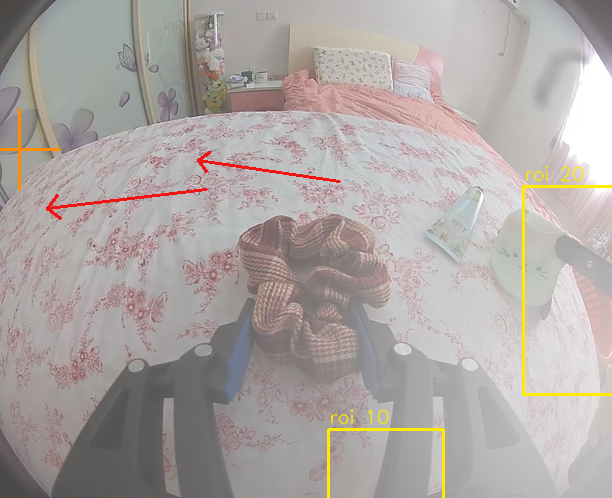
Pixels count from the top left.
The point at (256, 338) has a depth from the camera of 101 millimetres.
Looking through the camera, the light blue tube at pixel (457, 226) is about 169 millimetres away.
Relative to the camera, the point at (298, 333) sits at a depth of 98 millimetres.
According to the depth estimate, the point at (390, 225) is 178 millimetres from the camera.
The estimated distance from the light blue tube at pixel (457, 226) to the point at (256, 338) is 176 millimetres.
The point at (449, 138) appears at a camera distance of 343 millimetres.
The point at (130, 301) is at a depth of 120 millimetres.
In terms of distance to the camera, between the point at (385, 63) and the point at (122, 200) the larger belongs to the point at (385, 63).
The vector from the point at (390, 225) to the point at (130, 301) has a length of 198 millimetres.
